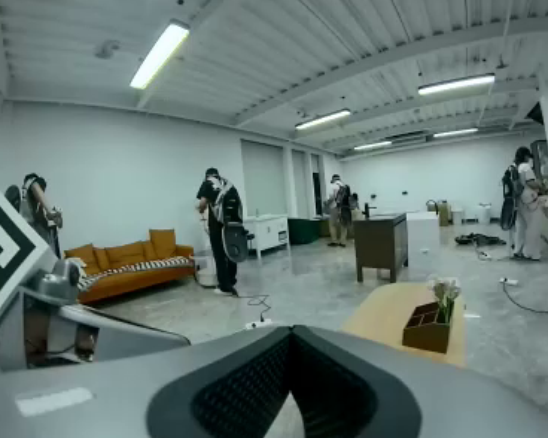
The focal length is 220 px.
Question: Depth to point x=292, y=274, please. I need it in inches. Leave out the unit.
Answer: 119.0

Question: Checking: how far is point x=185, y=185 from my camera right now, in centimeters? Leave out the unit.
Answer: 373.6

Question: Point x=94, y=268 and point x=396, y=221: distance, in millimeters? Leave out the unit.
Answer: 3667

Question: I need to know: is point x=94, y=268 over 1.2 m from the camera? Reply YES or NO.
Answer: YES

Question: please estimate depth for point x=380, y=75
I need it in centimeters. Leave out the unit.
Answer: 275.5

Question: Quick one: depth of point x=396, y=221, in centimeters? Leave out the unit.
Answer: 221.7

